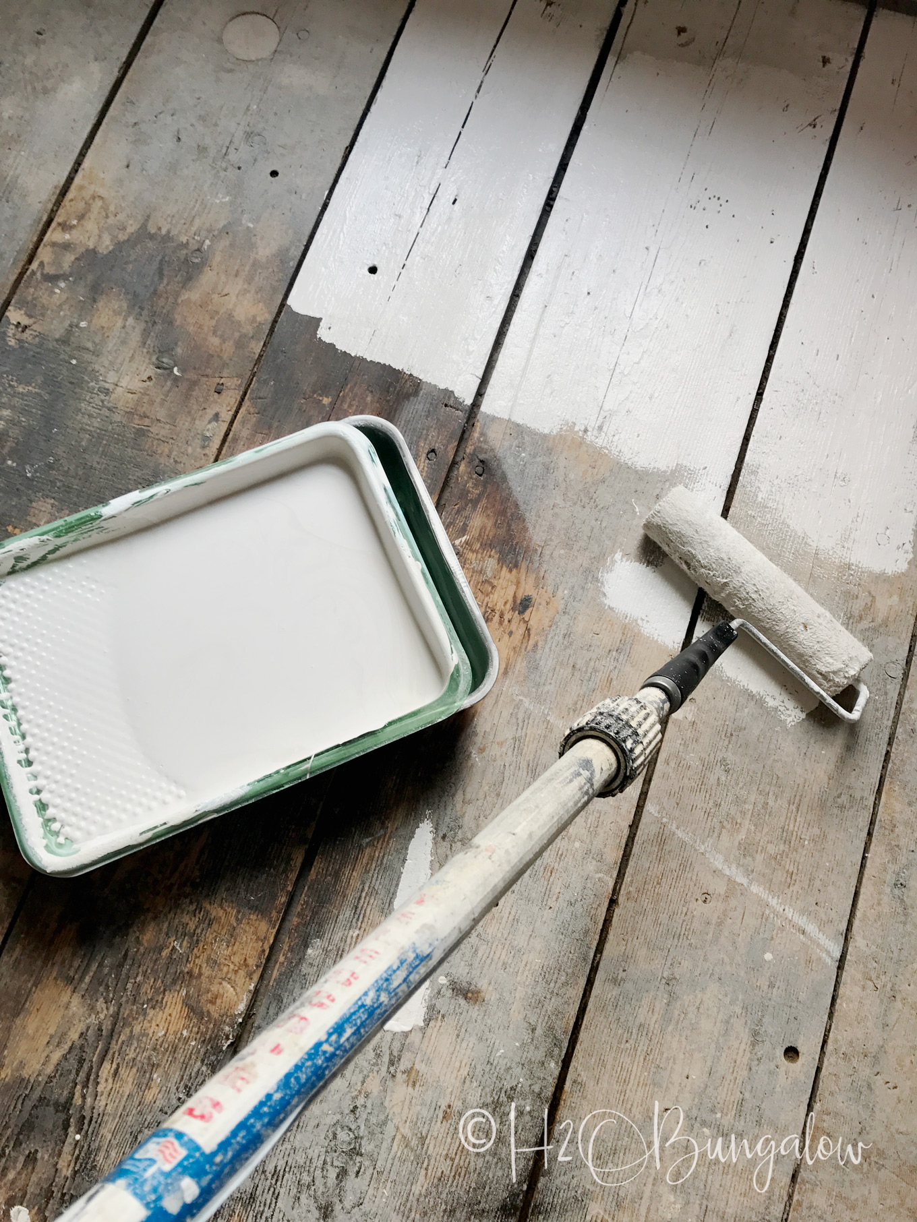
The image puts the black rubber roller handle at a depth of 94.0 cm.
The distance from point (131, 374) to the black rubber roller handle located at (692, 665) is 61.8 cm.
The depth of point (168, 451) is 111.5 cm.
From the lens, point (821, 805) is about 108.1 cm away.
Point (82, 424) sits 111.3 cm from the camera.
